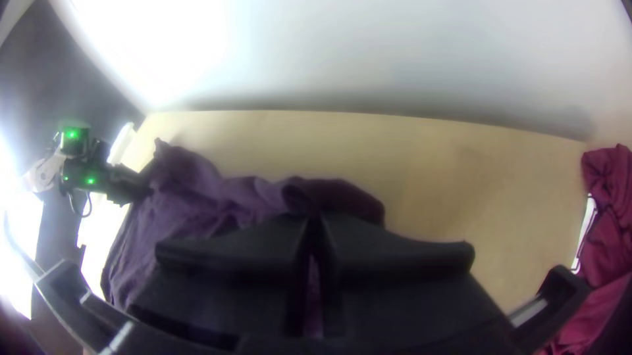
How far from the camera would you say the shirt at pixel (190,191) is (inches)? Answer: Approximately 11.4 in.
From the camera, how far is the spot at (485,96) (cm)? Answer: Approximately 28.2 cm.
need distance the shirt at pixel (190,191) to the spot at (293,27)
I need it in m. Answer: Approximately 0.298 m.
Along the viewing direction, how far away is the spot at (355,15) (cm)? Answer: Approximately 27.0 cm.
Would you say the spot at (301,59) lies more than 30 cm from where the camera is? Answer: Yes.
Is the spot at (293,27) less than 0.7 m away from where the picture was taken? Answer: Yes.
